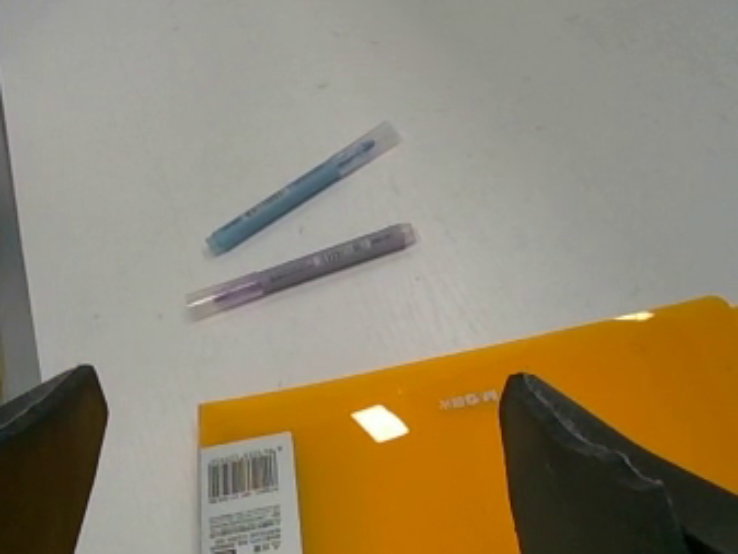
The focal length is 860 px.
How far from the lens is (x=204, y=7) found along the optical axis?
0.606 meters

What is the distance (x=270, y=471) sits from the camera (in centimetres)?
36.1

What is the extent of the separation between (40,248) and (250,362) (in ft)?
0.561

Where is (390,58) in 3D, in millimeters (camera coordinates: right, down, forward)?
(13, -132, 524)

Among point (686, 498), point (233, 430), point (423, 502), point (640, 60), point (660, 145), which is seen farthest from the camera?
point (640, 60)

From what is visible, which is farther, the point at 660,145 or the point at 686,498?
the point at 660,145

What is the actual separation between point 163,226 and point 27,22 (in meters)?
0.282

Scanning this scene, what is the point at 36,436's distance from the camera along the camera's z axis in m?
0.117

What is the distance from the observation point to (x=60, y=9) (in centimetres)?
65.7

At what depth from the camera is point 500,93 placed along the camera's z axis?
48.3cm

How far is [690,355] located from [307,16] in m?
0.343

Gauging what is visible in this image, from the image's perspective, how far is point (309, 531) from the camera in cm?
34.4

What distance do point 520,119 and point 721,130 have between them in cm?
10.1

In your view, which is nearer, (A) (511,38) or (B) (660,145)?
(B) (660,145)

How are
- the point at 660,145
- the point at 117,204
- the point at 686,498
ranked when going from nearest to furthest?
the point at 686,498, the point at 660,145, the point at 117,204

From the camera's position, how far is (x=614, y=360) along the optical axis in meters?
0.366

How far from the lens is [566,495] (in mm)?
110

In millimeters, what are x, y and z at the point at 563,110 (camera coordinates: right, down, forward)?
(103, -88, 463)

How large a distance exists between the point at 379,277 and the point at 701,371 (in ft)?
0.506

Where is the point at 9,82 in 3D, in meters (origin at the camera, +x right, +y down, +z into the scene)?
(-0.261, -0.141, 0.614)

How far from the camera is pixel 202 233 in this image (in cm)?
47.4

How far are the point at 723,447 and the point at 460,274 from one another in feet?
0.460

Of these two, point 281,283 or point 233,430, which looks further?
point 281,283
